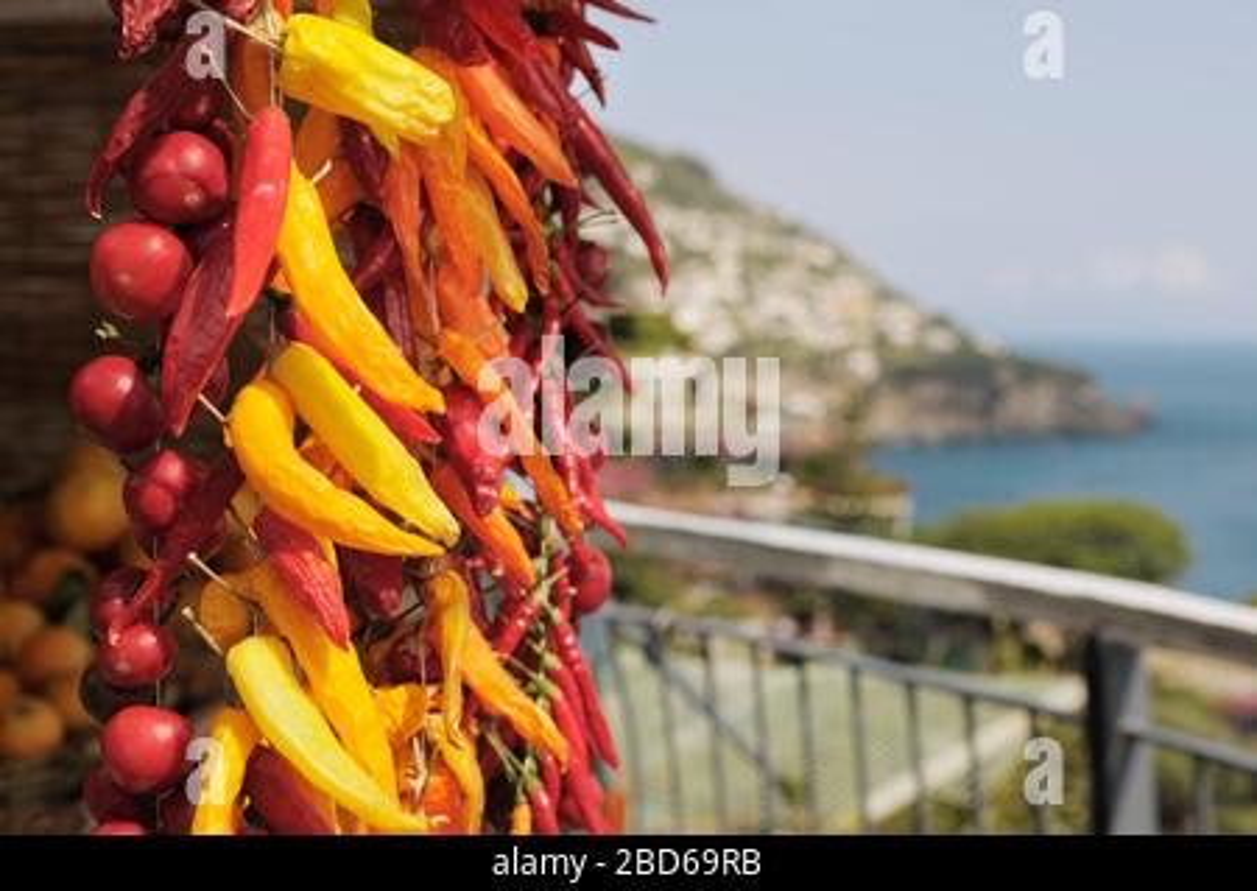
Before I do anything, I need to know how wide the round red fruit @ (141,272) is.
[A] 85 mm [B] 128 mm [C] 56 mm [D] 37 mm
[D]

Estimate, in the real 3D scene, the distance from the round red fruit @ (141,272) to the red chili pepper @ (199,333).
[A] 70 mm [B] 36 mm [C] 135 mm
[B]

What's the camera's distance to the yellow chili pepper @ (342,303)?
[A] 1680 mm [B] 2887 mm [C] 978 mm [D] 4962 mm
[C]

